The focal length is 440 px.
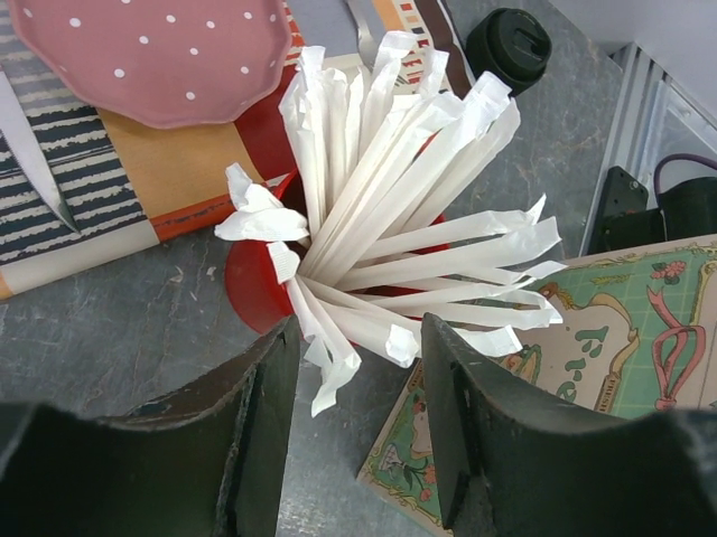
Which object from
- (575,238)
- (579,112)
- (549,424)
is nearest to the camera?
(549,424)

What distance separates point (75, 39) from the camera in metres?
0.311

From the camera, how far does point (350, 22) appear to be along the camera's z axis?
422 millimetres

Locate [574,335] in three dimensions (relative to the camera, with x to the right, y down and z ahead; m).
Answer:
(0.129, 0.040, 0.271)

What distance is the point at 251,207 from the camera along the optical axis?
16.4 cm

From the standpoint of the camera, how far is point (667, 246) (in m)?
0.254

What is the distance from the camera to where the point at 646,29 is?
23.50 inches

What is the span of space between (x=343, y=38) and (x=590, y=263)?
303 millimetres

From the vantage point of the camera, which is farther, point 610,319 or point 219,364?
point 219,364

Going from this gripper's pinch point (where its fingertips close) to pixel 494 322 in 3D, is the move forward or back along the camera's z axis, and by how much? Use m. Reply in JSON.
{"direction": "forward", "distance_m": 0.043}

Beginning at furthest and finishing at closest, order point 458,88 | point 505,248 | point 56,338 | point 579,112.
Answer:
point 579,112 → point 458,88 → point 56,338 → point 505,248

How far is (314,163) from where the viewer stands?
0.192m

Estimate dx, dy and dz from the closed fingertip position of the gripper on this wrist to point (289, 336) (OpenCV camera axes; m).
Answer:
(-0.021, 0.001, -0.019)

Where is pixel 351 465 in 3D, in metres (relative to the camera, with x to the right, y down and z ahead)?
(-0.012, 0.164, 0.365)

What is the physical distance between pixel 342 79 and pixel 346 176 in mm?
55

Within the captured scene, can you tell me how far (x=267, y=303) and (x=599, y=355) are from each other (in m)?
0.188

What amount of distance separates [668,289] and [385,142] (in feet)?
0.568

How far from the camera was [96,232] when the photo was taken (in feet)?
0.995

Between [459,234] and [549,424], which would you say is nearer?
[549,424]

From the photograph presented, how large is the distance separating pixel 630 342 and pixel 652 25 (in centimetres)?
56.9

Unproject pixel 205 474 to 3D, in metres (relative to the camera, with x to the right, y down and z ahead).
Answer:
(-0.023, 0.030, 0.063)

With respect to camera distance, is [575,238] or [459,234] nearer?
[459,234]

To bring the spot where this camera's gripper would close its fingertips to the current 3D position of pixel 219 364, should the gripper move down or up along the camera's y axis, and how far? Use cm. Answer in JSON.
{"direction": "down", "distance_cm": 5.3}

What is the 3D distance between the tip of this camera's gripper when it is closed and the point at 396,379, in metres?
0.259

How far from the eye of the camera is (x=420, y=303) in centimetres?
22.2

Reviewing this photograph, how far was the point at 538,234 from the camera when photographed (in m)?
0.184

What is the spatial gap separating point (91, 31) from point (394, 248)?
0.916 feet
